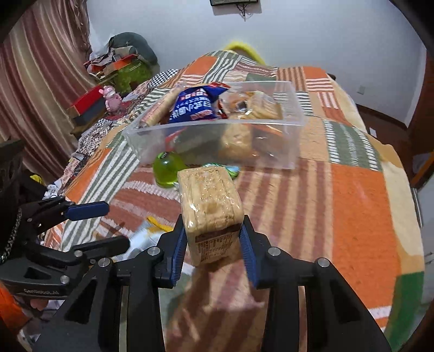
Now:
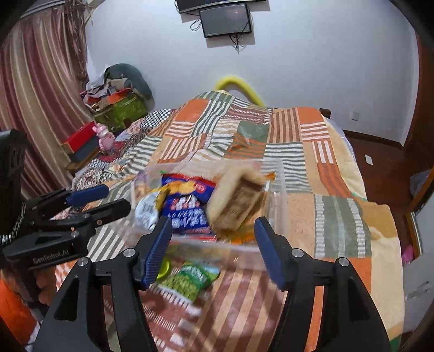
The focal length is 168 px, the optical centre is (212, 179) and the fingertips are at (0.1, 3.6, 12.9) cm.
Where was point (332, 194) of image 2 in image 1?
[338, 122]
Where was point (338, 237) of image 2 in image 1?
[349, 148]
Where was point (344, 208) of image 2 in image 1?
[351, 131]
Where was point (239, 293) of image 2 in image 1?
[261, 190]
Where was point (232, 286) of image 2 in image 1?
[252, 183]
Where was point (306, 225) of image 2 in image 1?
[318, 136]
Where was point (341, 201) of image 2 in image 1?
[348, 127]
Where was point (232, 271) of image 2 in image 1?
[251, 170]
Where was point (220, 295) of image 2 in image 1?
[241, 191]
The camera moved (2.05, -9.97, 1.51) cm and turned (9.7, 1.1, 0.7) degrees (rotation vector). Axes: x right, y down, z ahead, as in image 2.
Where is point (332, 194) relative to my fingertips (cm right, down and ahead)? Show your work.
In image 1: (338, 122)
Lens distortion: too large to triangulate
Estimated depth ~ 24.9 cm
Right of the camera ~ 22.0 cm
Down from the camera ~ 2.7 cm
Offset = (right, down, depth) - fingertips = (22.0, 2.7, 24.9) - (0.1, 3.6, 12.9) = (21.9, -0.9, 12.0) cm
Would closing now pinch that exact spot? no
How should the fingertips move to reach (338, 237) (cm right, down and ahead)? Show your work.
In image 1: (349, 148)
Lens distortion: too large to triangulate
Estimated depth ~ 18.0 cm
Right of the camera ~ 18.3 cm
Down from the camera ~ 8.3 cm
Offset = (right, down, depth) - fingertips = (18.3, 8.3, 18.0) - (0.1, 3.6, 12.9) = (18.2, 4.7, 5.1) cm
Would closing now pinch that exact spot? no
